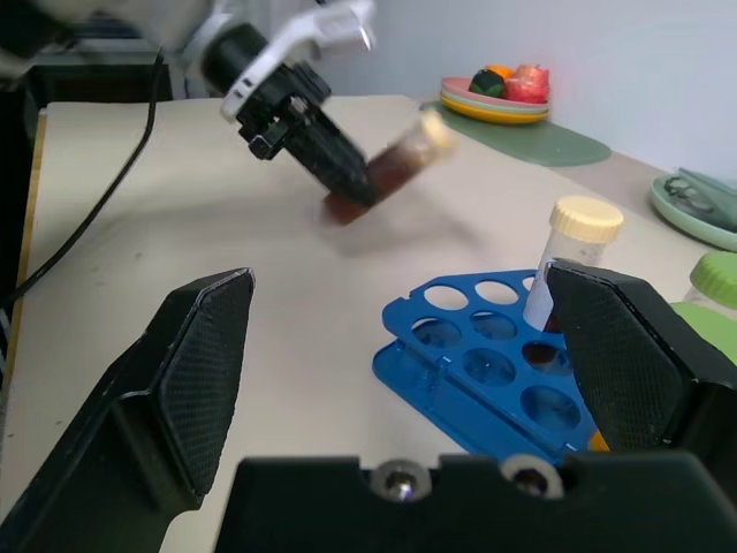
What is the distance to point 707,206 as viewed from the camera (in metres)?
0.485

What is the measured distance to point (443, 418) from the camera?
246mm

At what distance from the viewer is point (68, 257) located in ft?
1.119

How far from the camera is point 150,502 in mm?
64

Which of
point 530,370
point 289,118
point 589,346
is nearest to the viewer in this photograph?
point 589,346

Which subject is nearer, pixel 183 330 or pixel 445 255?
pixel 183 330

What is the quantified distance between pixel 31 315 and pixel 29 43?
6.47 inches

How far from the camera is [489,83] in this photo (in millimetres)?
746

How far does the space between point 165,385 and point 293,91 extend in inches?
10.18

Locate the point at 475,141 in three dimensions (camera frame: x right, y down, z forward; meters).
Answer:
(0.166, -0.208, 0.687)

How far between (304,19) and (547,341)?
244 mm

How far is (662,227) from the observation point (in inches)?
19.78

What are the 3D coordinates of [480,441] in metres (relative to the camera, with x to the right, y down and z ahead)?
(0.059, 0.083, 0.232)

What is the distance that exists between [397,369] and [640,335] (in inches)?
8.55

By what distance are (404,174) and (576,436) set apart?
0.640 ft

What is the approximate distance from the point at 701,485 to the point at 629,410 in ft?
0.096

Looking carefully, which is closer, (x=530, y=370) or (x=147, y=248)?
(x=530, y=370)

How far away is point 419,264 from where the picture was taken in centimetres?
37.9

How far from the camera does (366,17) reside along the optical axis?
280mm

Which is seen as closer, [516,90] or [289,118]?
[289,118]

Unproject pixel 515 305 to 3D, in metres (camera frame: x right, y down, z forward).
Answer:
(0.093, 0.017, 0.281)

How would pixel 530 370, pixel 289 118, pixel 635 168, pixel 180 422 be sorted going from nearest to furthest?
pixel 180 422, pixel 530 370, pixel 289 118, pixel 635 168

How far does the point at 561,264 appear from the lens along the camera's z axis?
99mm
